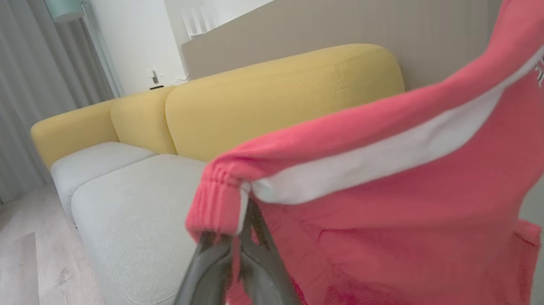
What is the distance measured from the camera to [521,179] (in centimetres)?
15.3

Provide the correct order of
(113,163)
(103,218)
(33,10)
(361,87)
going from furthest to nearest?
(33,10) → (113,163) → (103,218) → (361,87)

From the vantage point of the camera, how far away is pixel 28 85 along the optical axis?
8.640ft

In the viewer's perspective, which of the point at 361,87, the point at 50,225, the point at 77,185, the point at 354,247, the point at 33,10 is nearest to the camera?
the point at 354,247

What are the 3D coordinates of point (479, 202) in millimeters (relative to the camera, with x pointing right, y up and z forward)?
(96, -24, 144)

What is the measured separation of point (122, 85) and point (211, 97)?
2.125 m

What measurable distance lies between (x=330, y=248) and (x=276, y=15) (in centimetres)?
120.1

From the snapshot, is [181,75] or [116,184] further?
[181,75]

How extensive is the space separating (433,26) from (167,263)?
88.9cm

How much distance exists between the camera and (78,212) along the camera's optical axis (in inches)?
40.73

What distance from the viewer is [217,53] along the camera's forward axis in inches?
61.20

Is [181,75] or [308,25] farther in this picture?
[181,75]

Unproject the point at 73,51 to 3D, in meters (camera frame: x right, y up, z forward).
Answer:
(-2.083, 1.086, 2.905)

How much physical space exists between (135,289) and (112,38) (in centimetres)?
266.4

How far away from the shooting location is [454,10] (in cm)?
79.3

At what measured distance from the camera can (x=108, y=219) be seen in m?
0.836

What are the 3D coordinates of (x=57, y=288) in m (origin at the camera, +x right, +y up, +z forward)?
(-0.937, -0.593, 1.092)

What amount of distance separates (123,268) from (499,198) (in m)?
0.677

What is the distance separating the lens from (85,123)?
2274 millimetres

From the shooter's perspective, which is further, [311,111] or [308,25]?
[308,25]

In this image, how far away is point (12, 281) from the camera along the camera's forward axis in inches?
46.54

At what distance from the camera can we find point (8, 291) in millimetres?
1116

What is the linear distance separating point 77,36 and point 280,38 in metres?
2.806
